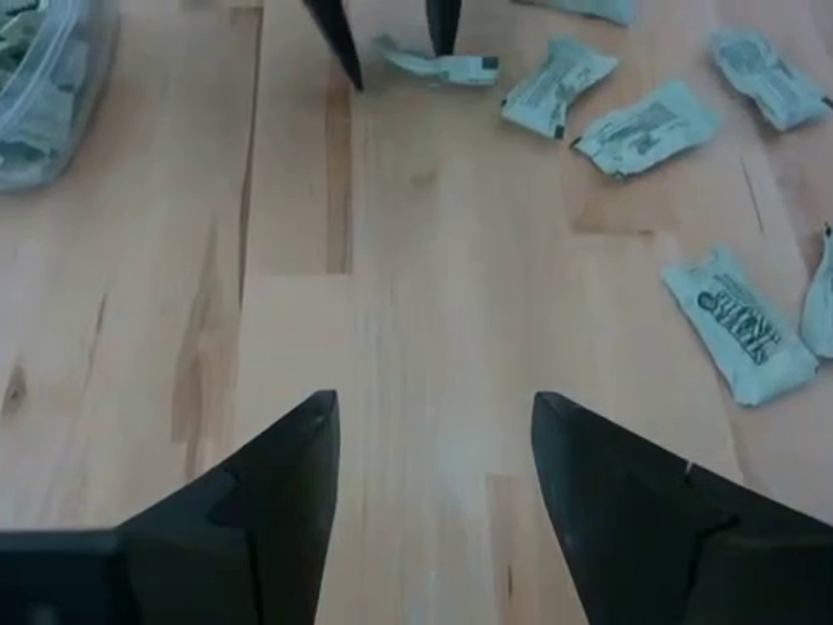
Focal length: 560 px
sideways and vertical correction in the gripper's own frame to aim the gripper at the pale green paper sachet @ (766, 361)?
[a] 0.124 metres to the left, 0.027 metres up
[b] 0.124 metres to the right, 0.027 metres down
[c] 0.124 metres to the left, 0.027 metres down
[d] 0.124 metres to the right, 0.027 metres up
[b]
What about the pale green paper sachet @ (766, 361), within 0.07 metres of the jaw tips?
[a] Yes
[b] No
[b]
